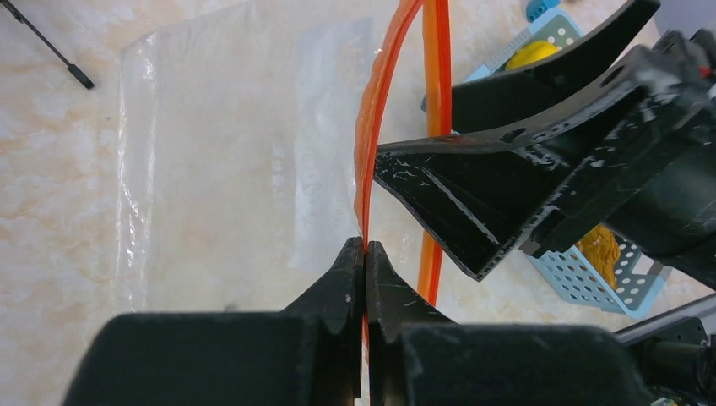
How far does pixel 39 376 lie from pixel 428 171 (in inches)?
13.56

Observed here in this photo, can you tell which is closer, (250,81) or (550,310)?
(250,81)

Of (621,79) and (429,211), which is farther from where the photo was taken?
(429,211)

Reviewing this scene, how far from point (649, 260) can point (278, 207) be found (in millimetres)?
450

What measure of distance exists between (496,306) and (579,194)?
0.323 m

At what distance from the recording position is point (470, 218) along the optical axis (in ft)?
0.508

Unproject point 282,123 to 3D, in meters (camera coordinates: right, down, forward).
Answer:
(-0.085, -0.084, 0.382)

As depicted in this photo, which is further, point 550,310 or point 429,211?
point 550,310

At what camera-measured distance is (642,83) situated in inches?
3.60

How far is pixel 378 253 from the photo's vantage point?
12.4cm

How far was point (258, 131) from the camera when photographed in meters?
0.373

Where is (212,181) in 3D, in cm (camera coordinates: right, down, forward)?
(-14.6, -2.1, 35.1)

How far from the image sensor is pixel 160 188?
336 mm

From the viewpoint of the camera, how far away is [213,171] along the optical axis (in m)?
0.353

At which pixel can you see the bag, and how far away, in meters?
[236,152], 0.363 meters

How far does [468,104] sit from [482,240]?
96 millimetres

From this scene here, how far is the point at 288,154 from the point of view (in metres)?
0.378

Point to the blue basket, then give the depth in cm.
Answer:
[591,274], 36.1 cm

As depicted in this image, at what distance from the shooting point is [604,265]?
0.404 m
